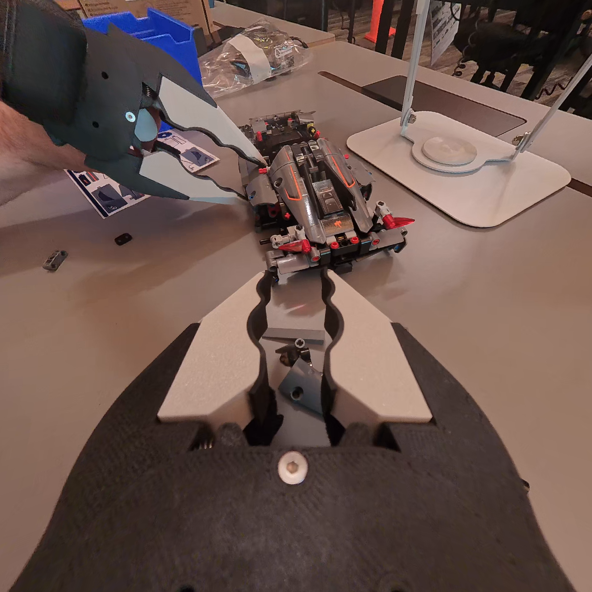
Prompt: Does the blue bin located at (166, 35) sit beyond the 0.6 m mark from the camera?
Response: No

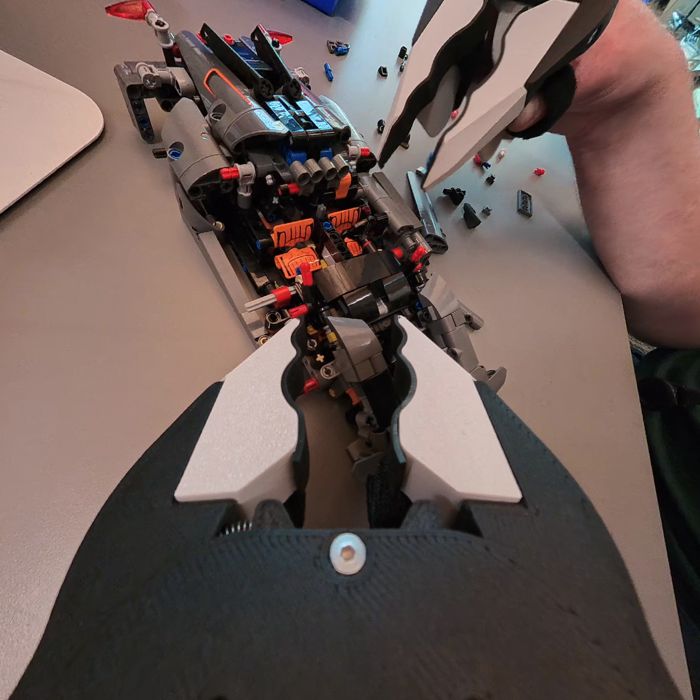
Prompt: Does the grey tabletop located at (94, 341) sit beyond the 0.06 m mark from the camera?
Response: Yes

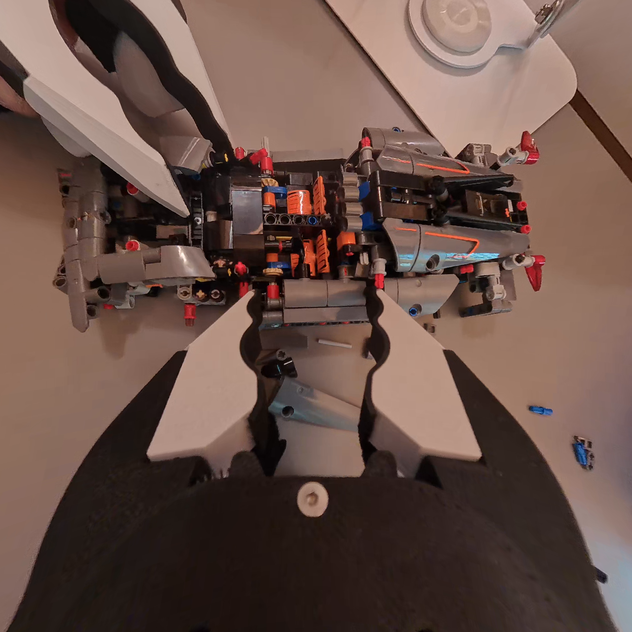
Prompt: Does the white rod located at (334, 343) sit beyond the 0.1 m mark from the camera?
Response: Yes

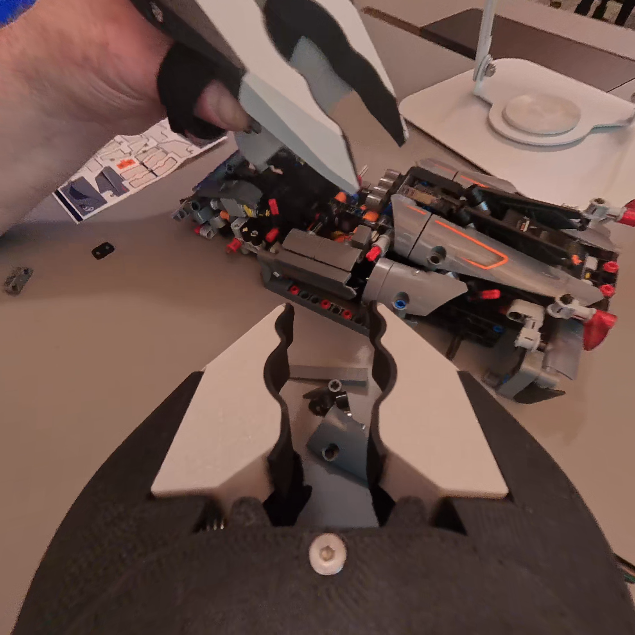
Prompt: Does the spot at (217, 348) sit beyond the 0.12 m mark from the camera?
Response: Yes

